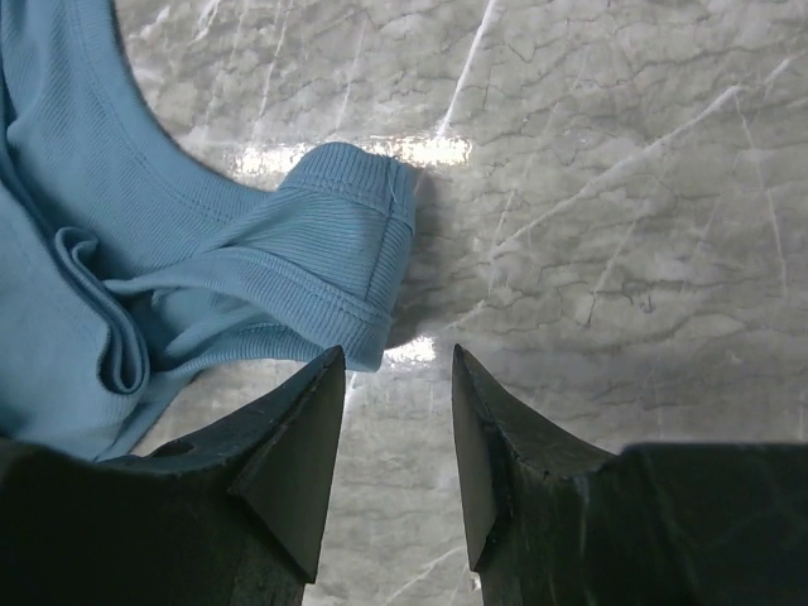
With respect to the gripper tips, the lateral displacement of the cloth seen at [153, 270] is 11 centimeters to the left.
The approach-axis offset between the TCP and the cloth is 7 centimeters.
